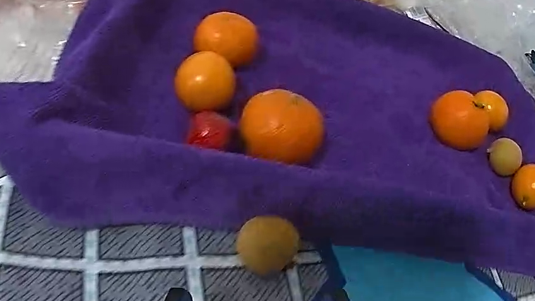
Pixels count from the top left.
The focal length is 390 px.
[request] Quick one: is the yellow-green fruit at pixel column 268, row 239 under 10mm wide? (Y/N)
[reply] N
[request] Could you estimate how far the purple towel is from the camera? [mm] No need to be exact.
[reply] 132mm
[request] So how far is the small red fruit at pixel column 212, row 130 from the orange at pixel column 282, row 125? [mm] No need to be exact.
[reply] 32mm
